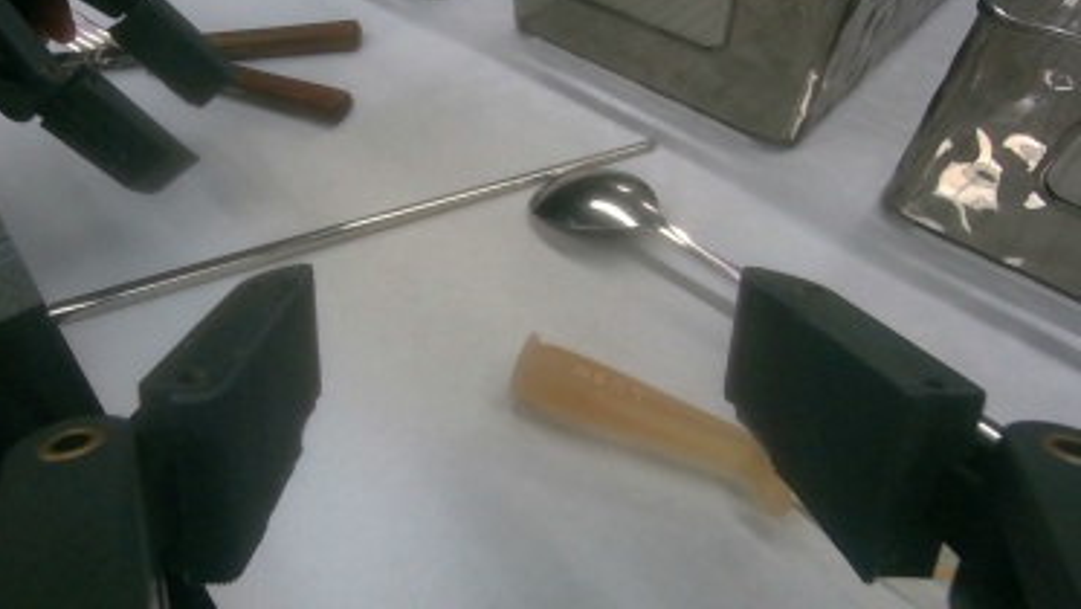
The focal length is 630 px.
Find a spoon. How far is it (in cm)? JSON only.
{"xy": [601, 201], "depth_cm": 23.0}
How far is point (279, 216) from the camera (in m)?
0.256
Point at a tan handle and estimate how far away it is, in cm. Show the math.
Location: (572, 387)
Opposite edges: (646, 450), (668, 399)
Apparent size = sqrt((668 - 646)**2 + (450 - 399)**2) = 56 px
Actual size ~ 1.5 cm
Distance = focal length * actual size / apparent size = 630 * 1.5 / 56 = 16.9 cm
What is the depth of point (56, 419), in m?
0.271
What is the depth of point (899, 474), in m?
0.067
